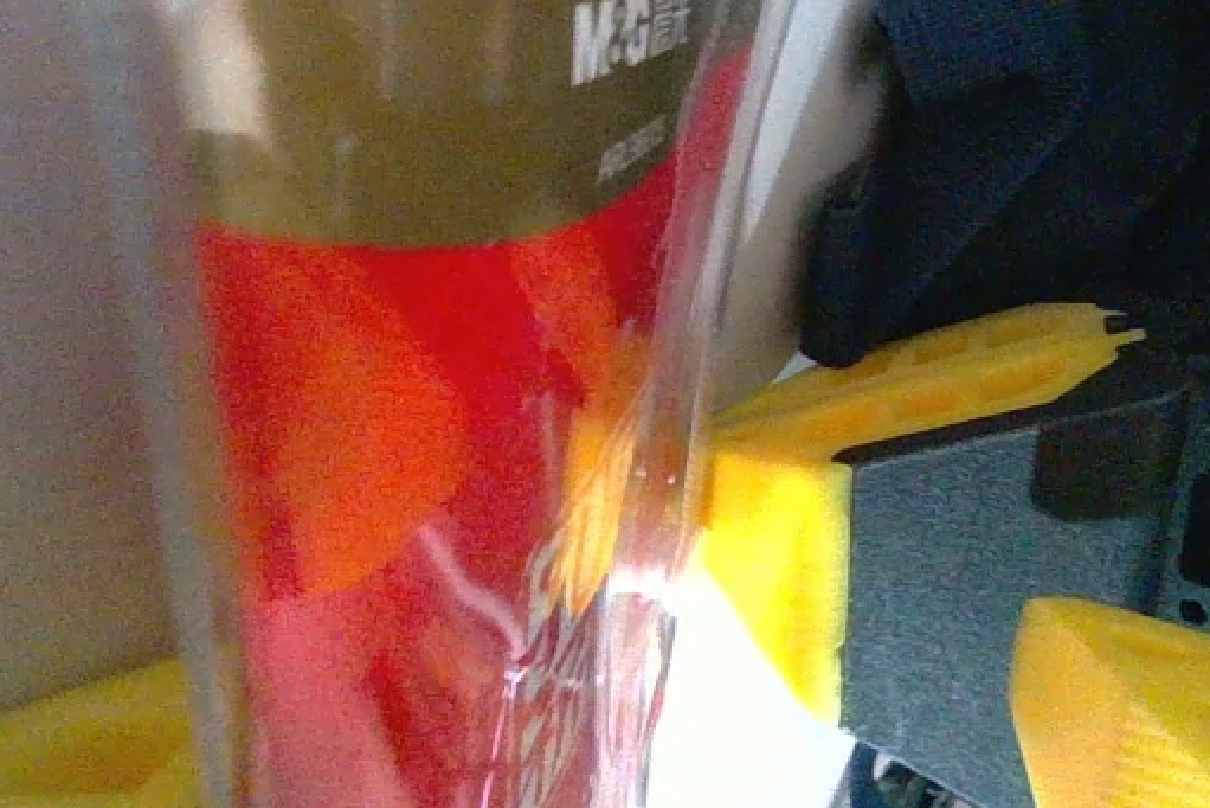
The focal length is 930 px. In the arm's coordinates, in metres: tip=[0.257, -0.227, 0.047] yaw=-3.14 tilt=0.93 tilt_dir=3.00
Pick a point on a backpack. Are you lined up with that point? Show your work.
Backpack: at (1050, 91)
Going straight down, the gripper lands at: (512, 517)
Error right in the picture ≈ 0.080 m
Error up in the picture ≈ 0.033 m
Picture right, in the arm's axes = (cos(yaw), sin(yaw)) = (cos(-3.14), sin(-3.14)) = (-1.000, -0.002)
Picture up, in the arm's axes = (-sin(yaw), cos(yaw)) = (0.002, -1.000)
Move = error right × picture right + error up × picture up = 0.080 × (-1.000, -0.002) + 0.033 × (0.002, -1.000) = (-0.080, -0.033) m
Target = tip + move = (0.257, -0.227) + (-0.080, -0.033) = (0.177, -0.260) m
Distance to move = √((-0.080)² + (-0.033)²) = 0.087 m
Lined up (within 0.02 m)? 0.087 ≥ 0.02, so no
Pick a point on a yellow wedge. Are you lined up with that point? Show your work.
Yellow wedge: at (886, 425)
Going straight down, the gripper lands at: (512, 517)
Error right in the picture ≈ 0.038 m
Error up in the picture ≈ 0.002 m
Picture right, in the arm's axes = (cos(yaw), sin(yaw)) = (cos(-3.14), sin(-3.14)) = (-1.000, -0.002)
Picture up, in the arm's axes = (-sin(yaw), cos(yaw)) = (0.002, -1.000)
Move = error right × picture right + error up × picture up = 0.038 × (-1.000, -0.002) + 0.002 × (0.002, -1.000) = (-0.038, -0.002) m
Target = tip + move = (0.257, -0.227) + (-0.038, -0.002) = (0.219, -0.229) m
Distance to move = √((-0.038)² + (-0.002)²) = 0.038 m
Lined up (within 0.02 m)? 0.038 ≥ 0.02, so no
